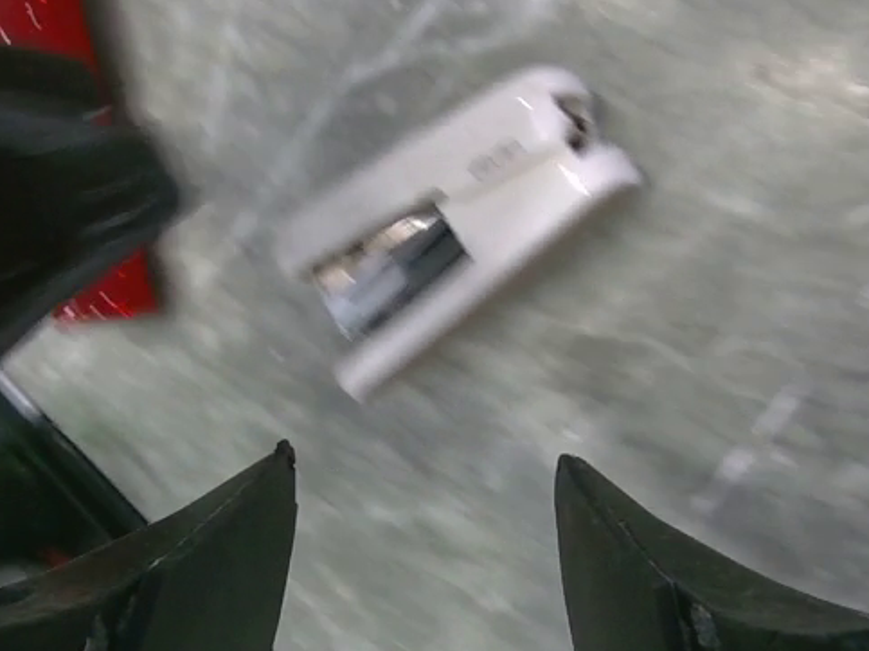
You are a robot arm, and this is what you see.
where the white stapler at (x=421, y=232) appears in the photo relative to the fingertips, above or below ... above
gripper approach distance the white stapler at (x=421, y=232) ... 0.077 m
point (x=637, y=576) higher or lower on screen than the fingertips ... lower
